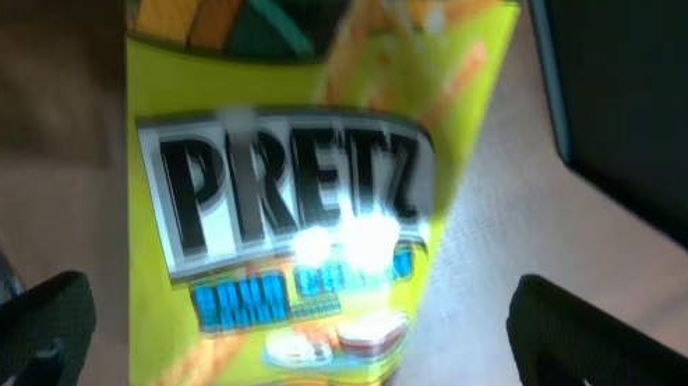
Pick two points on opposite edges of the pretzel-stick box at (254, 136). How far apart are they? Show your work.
Physical size ≈ 7.5 cm
Endpoints: (127, 136), (475, 136)
Size in pixels = 475 - 127 = 348 px
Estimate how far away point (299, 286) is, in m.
0.106
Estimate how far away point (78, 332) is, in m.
0.091
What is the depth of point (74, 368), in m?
0.089
